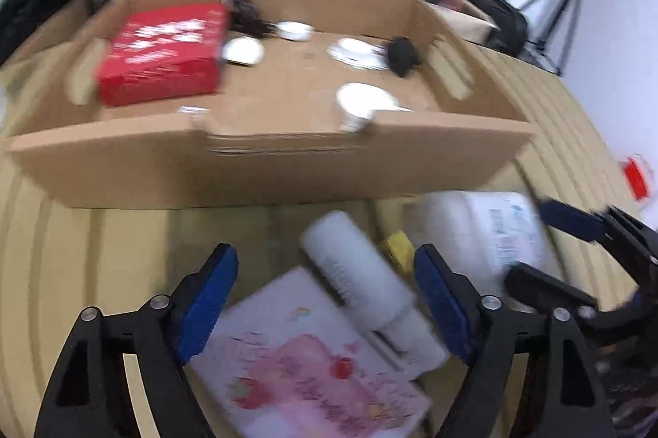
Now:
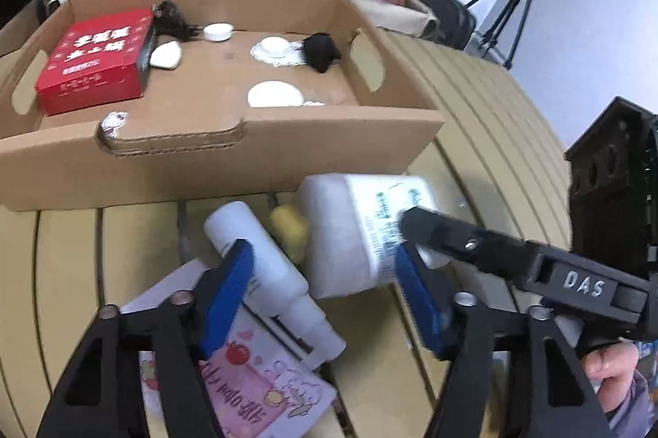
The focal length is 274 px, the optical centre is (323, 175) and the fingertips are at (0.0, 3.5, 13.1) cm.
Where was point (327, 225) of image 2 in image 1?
[447, 241]
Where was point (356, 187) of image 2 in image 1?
[476, 205]
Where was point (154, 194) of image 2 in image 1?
[241, 197]
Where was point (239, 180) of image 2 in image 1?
[339, 186]
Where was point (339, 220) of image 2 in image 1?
[460, 237]
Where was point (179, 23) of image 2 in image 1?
[251, 18]
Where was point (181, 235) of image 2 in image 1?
[271, 243]
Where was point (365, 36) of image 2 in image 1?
[447, 43]
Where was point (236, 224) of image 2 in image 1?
[339, 235]
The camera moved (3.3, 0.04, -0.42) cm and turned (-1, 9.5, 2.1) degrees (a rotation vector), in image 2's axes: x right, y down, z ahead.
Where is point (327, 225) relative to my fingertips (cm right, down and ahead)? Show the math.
In image 1: (447, 241)
Lens distortion: too large to triangulate
Depth by eye ≈ 12.7 cm
Right of the camera = (x − centre x) × depth ÷ focal length = (327 − 323) × 12.7 ÷ 274 = 0.2 cm
Down from the camera = (y − centre y) × depth ÷ focal length = (225 − 175) × 12.7 ÷ 274 = 2.3 cm
From the fingertips = (right, down, depth) − fingertips = (0.2, 2.3, 12.7) − (0.0, 3.5, 13.1) = (0.2, -1.2, -0.4) cm
Between the fingers? maybe
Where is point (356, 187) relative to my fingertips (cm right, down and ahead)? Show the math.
In image 1: (476, 205)
Lens distortion: too large to triangulate
Depth by eye ≈ 14.1 cm
Right of the camera = (x − centre x) × depth ÷ focal length = (356 − 323) × 14.1 ÷ 274 = 1.7 cm
Down from the camera = (y − centre y) × depth ÷ focal length = (187 − 175) × 14.1 ÷ 274 = 0.6 cm
From the fingertips = (right, down, depth) − fingertips = (1.7, 0.6, 14.1) − (0.0, 3.5, 13.1) = (1.7, -2.9, 1.0) cm
Between the fingers? no
